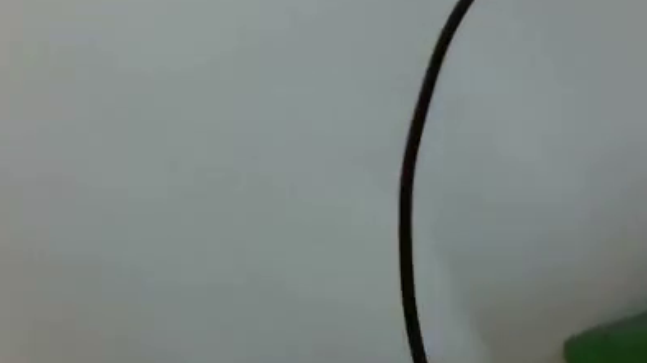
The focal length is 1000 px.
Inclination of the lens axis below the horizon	70°
